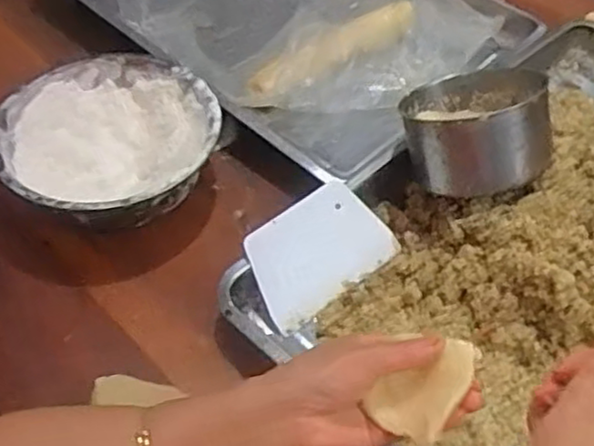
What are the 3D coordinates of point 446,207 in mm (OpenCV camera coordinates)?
(146, -15, 683)

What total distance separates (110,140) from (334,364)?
435 millimetres

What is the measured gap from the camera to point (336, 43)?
0.868 metres

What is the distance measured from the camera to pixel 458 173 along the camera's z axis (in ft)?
2.154

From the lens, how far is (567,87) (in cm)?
85.3

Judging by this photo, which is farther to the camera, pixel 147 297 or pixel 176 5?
pixel 176 5

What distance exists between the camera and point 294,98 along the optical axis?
32.18 inches

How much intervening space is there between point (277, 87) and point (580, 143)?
33.4 cm

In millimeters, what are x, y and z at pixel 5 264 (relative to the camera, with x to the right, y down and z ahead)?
(-280, 40, 673)

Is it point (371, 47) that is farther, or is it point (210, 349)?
point (371, 47)

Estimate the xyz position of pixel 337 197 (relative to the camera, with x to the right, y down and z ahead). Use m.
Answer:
(0.040, -0.025, 0.686)

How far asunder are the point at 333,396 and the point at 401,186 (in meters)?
0.349

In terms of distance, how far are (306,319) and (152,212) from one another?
19.2cm

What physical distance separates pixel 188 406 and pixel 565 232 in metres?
0.369

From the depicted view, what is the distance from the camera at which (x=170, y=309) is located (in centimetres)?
65.3

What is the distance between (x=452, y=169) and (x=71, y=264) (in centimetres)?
37.3

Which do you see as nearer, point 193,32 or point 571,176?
point 571,176

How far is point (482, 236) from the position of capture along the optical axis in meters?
0.647

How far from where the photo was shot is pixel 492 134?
2.059 feet

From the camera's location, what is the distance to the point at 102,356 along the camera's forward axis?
62.3 centimetres

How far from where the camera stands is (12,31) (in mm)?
929

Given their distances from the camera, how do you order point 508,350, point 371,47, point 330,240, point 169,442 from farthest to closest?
point 371,47, point 330,240, point 508,350, point 169,442

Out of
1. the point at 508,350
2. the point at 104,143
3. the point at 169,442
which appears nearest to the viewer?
the point at 169,442
